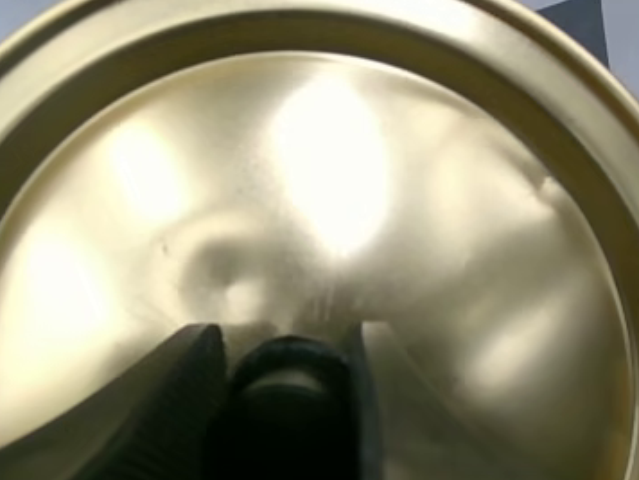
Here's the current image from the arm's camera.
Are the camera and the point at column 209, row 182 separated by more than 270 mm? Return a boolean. false
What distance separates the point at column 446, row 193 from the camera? 145 mm
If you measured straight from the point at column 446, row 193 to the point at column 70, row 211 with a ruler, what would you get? 79 mm
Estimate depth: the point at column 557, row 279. 145 mm
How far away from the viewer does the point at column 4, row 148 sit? 146 mm
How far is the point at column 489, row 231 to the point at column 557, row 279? 18 mm
